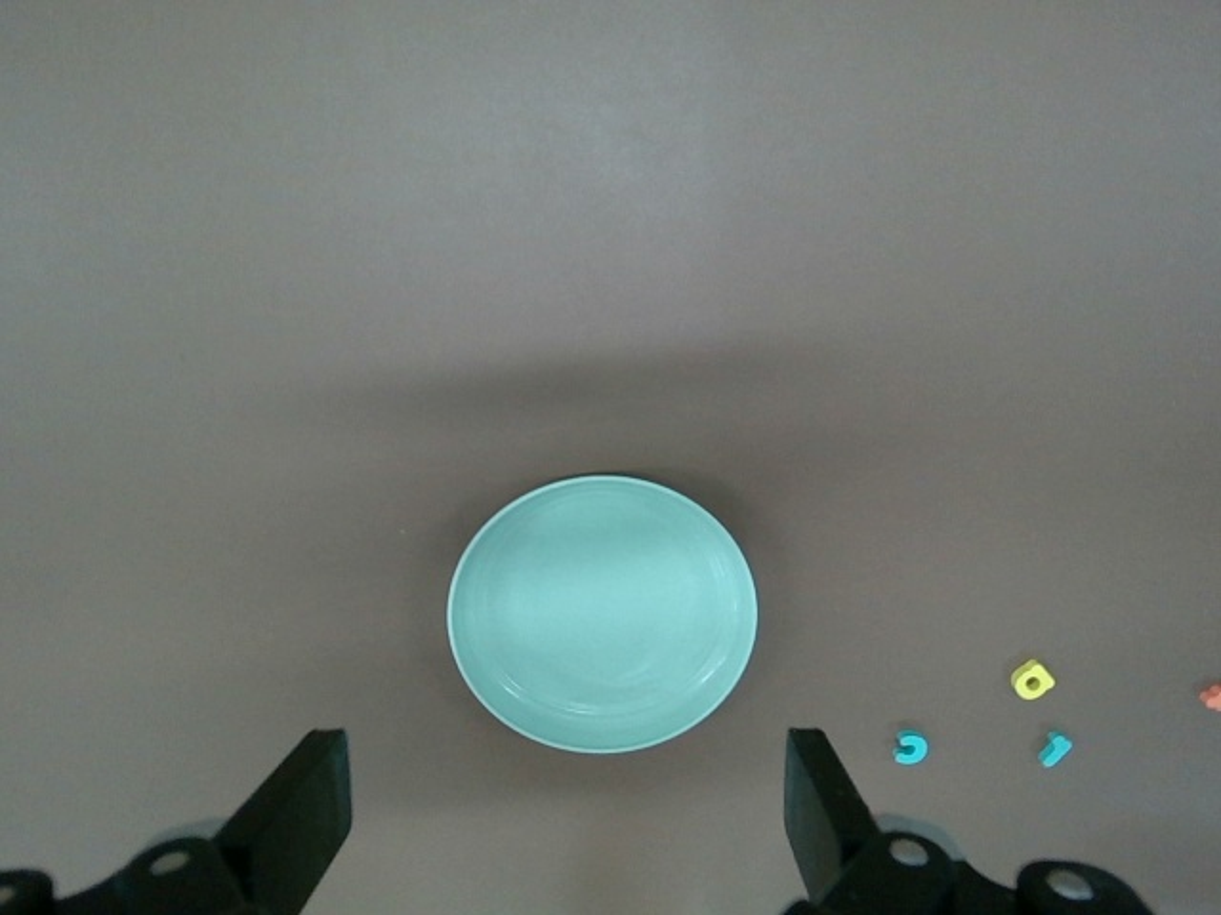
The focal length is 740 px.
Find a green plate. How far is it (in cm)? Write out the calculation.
Location: (603, 610)
Endpoints: (449, 614), (756, 614)
Apparent size = 756 - 449 = 307 px
Physical size: about 19.7 cm
Depth = focal length * physical size / apparent size = 740 * 19.7 / 307 = 47.5 cm
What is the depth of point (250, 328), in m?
0.438
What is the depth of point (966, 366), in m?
0.459
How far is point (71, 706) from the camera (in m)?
0.507
